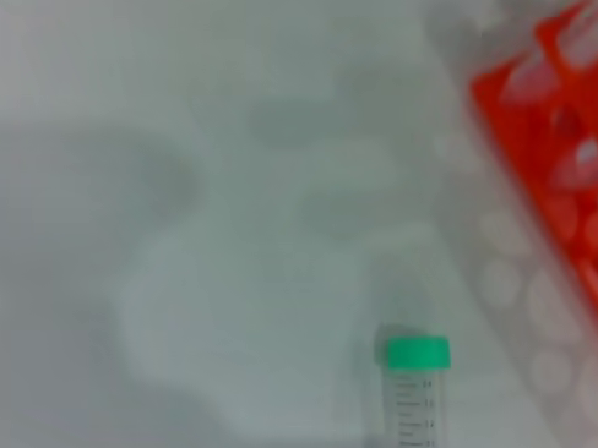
(1) Please tell me the depth of pixel (494, 98) as seen from the camera. [cm] Answer in JSON.
Solution: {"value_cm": 28.3}
(2) Range to pixel (213, 370)? [cm] Answer in JSON.
Solution: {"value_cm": 24.6}
(3) Report the depth value at pixel (284, 89). [cm] Answer in JSON.
Solution: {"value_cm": 27.3}
(4) what is distance of pixel (319, 184) to the camera
[cm] Answer in JSON.
Solution: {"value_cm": 26.9}
